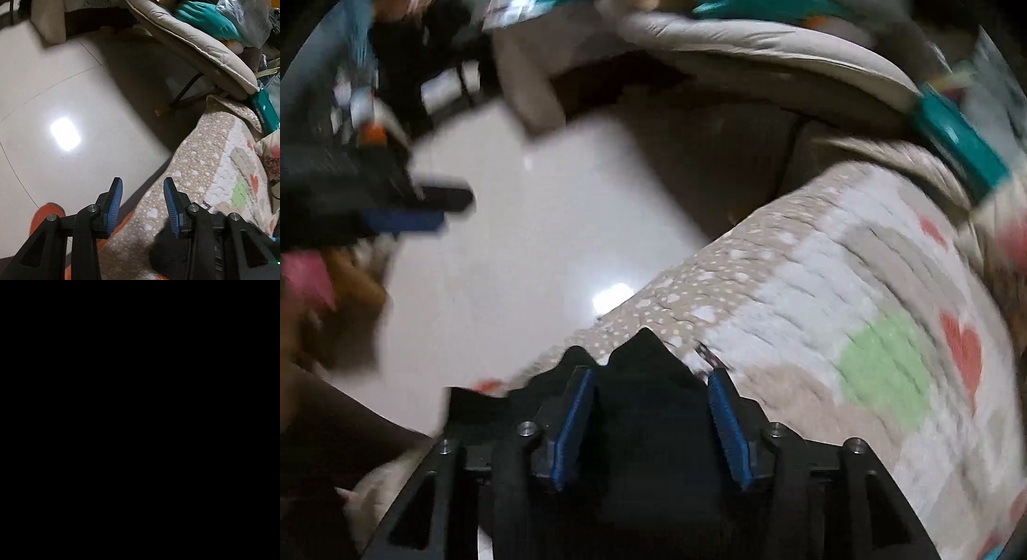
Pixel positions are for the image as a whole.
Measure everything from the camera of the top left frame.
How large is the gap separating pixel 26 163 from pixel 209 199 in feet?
1.888

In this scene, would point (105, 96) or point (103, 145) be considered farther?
point (105, 96)

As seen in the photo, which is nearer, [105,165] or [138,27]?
[105,165]

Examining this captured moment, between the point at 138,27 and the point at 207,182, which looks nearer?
the point at 207,182

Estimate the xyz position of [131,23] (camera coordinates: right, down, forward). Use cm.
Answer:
(-7.2, -88.1, 79.5)

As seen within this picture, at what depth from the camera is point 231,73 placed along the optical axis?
307mm

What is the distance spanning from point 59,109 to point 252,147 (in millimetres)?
739

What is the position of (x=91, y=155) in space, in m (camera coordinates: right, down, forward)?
(-0.185, 0.060, 0.510)

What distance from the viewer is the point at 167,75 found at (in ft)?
2.794

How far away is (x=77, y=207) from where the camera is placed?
0.430 metres

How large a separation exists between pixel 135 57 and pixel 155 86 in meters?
0.246

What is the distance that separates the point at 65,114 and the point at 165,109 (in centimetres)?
43.5

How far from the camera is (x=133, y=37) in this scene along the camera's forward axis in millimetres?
826

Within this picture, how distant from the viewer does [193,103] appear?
33.57 inches

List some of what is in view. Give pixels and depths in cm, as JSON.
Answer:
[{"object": "patterned quilt", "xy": [218, 163], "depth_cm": 27.4}, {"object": "beige padded chair", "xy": [191, 48], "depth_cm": 32.5}, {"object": "black pants", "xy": [166, 248], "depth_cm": 17.5}, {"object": "shiny tiled floor", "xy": [52, 105], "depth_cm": 49.0}]

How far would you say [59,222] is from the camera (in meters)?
0.066

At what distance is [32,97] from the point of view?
1.489ft

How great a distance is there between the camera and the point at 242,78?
298 mm
